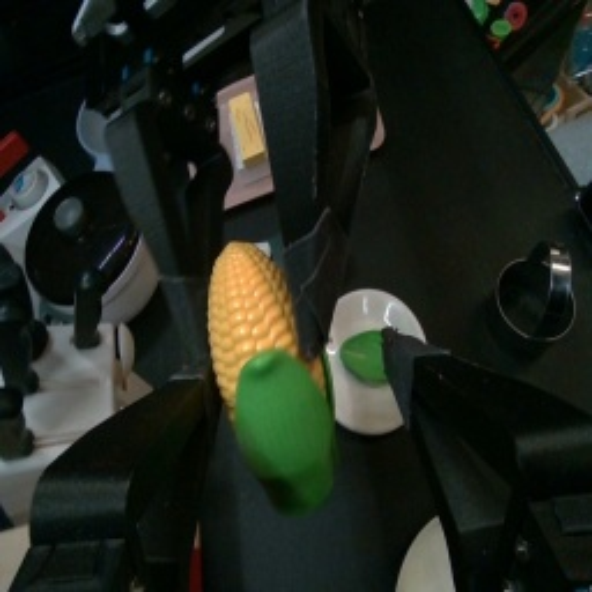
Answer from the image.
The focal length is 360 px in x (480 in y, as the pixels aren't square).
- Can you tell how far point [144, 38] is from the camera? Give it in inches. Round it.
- ~4 in
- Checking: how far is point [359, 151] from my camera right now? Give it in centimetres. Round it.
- ~9 cm
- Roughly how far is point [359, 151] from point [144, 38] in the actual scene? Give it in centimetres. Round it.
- ~6 cm
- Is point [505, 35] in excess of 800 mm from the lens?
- no
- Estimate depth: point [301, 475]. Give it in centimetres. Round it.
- ~8 cm
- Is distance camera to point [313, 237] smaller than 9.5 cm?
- yes
